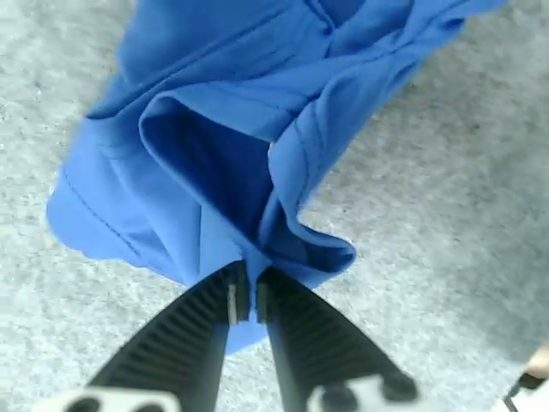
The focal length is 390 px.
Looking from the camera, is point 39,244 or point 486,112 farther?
point 39,244

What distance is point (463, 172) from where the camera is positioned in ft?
0.576

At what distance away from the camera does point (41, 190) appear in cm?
20.1

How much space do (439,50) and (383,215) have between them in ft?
0.247

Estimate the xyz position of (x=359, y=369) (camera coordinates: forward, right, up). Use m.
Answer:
(0.083, 0.019, -0.035)

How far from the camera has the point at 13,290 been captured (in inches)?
8.78

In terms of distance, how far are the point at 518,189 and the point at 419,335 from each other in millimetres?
88

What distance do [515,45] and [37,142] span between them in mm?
221

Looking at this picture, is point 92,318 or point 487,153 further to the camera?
point 92,318

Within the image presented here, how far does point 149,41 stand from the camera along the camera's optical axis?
153 millimetres

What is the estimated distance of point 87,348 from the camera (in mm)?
231

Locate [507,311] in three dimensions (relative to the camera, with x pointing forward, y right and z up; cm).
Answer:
(19.3, 11.7, -5.2)

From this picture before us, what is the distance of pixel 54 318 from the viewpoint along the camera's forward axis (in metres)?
0.226

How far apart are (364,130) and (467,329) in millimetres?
116

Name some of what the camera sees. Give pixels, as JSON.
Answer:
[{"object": "cloth", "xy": [232, 112]}]

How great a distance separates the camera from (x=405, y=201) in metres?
0.183

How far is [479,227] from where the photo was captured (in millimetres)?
183
